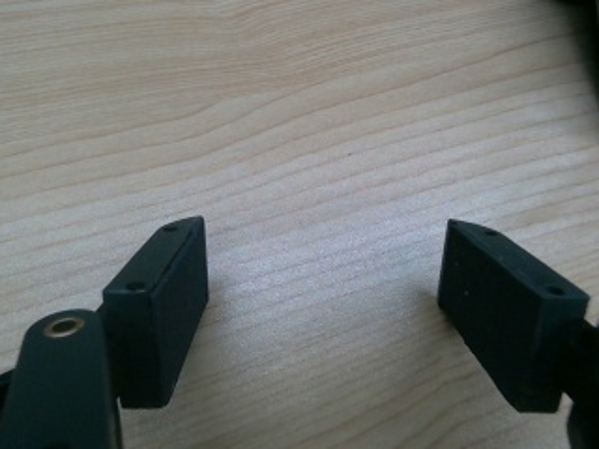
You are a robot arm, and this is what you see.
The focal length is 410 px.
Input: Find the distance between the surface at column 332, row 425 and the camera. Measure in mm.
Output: 95
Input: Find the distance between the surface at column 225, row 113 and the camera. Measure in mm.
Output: 141
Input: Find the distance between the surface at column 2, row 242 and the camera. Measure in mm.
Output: 114
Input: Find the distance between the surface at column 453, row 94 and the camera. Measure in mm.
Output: 150
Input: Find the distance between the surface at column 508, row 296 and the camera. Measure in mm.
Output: 72
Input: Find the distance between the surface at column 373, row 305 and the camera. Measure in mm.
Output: 110
